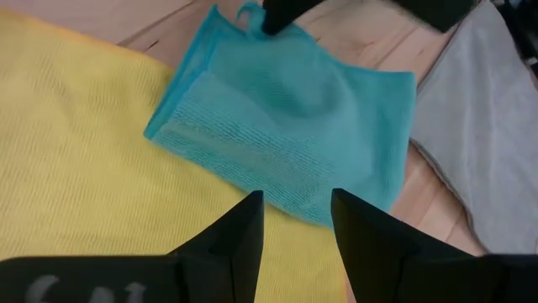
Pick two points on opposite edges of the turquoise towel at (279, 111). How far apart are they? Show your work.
Physical span ≈ 20.1 cm
Endpoints: (180, 67), (404, 167)
Span in the image = √((404 - 180)² + (167 - 67)²) = 245 px
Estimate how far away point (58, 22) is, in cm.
17.8
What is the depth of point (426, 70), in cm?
33.0
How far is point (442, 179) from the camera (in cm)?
31.0
